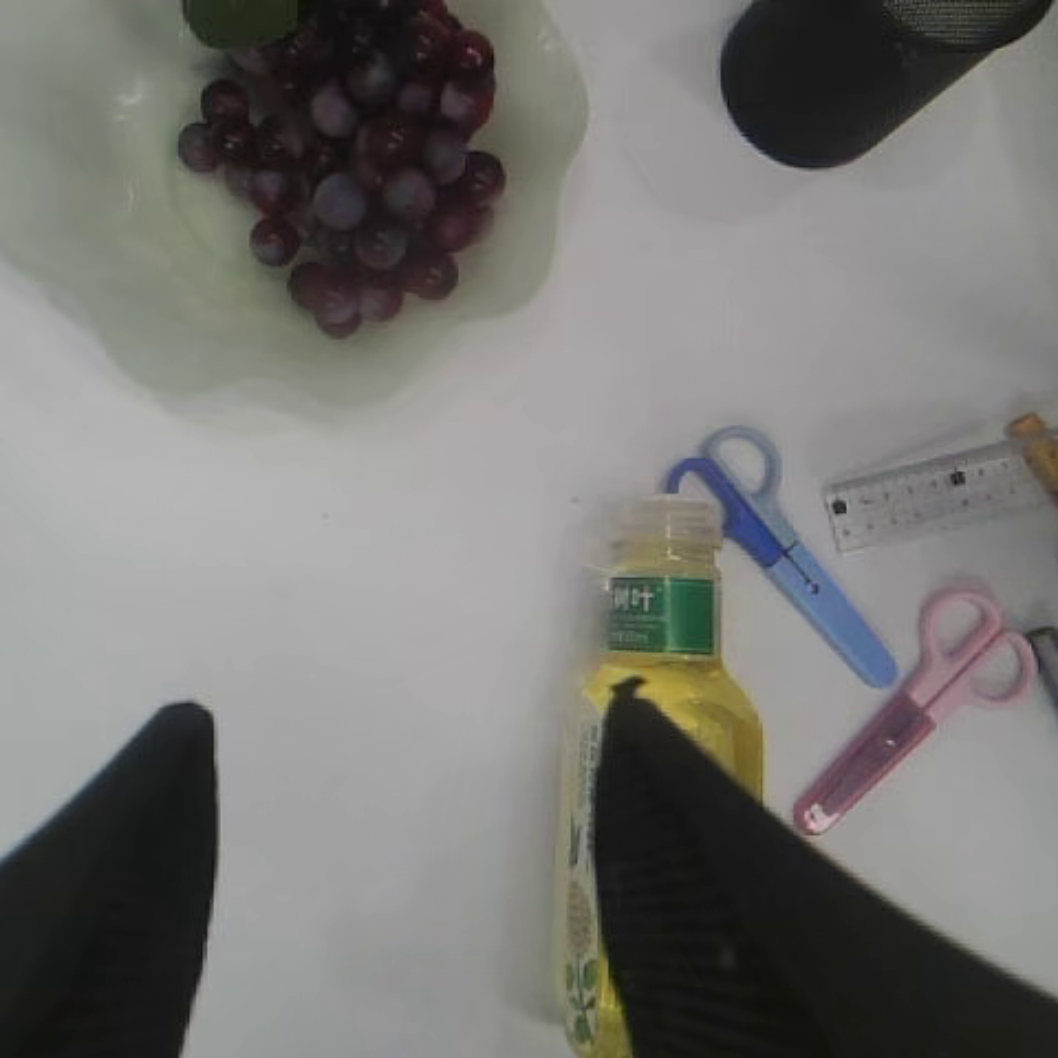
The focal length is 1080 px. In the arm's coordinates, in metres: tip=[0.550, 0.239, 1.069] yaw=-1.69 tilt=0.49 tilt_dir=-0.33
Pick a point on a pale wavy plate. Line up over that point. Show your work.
Pale wavy plate: pixel (87, 82)
Going straight down, the gripper lands at: (309, 662)
Gap right in the image ~ -0.090 m
Gap up in the image ~ 0.221 m
Image right, in the arm's axes = (cos(yaw), sin(yaw)) = (cos(-1.69), sin(-1.69)) = (-0.119, -0.993)
Image up, in the arm's axes = (-sin(yaw), cos(yaw)) = (0.993, -0.119)
Move = gap right * image right + gap up * image up = -0.090 * (-0.119, -0.993) + 0.221 * (0.993, -0.119) = (0.230, 0.063) m
Goal = tip + move = (0.550, 0.239) + (0.230, 0.063) = (0.780, 0.302) m
Length of the move = sqrt(0.230**2 + 0.063**2) = 0.238 m
Lined up before the move (within 0.02 m)? 0.238 >= 0.02, so no
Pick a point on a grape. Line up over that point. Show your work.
Grape: pixel (340, 203)
Going straight down, the gripper lands at: (309, 662)
Gap right in the image ~ 0.005 m
Gap up in the image ~ 0.160 m
Image right, in the arm's axes = (cos(yaw), sin(yaw)) = (cos(-1.69), sin(-1.69)) = (-0.119, -0.993)
Image up, in the arm's axes = (-sin(yaw), cos(yaw)) = (0.993, -0.119)
Move = gap right * image right + gap up * image up = 0.005 * (-0.119, -0.993) + 0.160 * (0.993, -0.119) = (0.158, -0.024) m
Goal = tip + move = (0.550, 0.239) + (0.158, -0.024) = (0.708, 0.215) m
Length of the move = sqrt(0.158**2 + (-0.024)**2) = 0.160 m
Lined up before the move (within 0.02 m)? 0.160 >= 0.02, so no
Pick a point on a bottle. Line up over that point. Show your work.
Bottle: pixel (664, 583)
Going straight down, the gripper lands at: (309, 662)
Gap right in the image ~ 0.126 m
Gap up in the image ~ 0.032 m
Image right, in the arm's axes = (cos(yaw), sin(yaw)) = (cos(-1.69), sin(-1.69)) = (-0.119, -0.993)
Image up, in the arm's axes = (-sin(yaw), cos(yaw)) = (0.993, -0.119)
Move = gap right * image right + gap up * image up = 0.126 * (-0.119, -0.993) + 0.032 * (0.993, -0.119) = (0.017, -0.129) m
Goal = tip + move = (0.550, 0.239) + (0.017, -0.129) = (0.567, 0.110) m
Length of the move = sqrt(0.017**2 + (-0.129)**2) = 0.130 m
Lined up before the move (within 0.02 m)? 0.130 >= 0.02, so no
